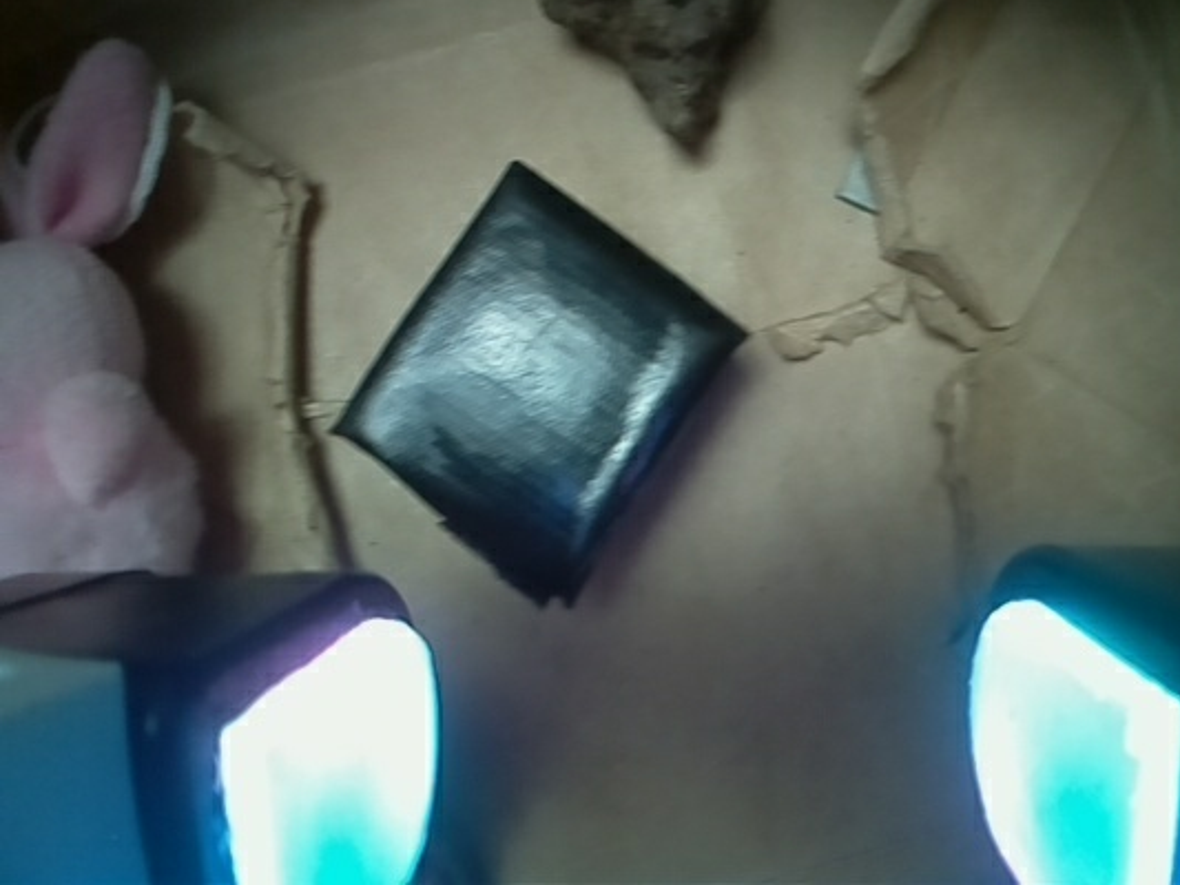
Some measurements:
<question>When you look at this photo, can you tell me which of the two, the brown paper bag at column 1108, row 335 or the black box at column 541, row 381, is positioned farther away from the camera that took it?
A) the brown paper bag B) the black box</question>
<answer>A) the brown paper bag</answer>
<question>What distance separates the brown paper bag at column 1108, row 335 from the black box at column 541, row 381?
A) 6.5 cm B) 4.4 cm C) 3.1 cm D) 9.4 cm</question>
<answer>D) 9.4 cm</answer>
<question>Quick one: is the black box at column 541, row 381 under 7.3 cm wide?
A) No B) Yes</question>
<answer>B) Yes</answer>
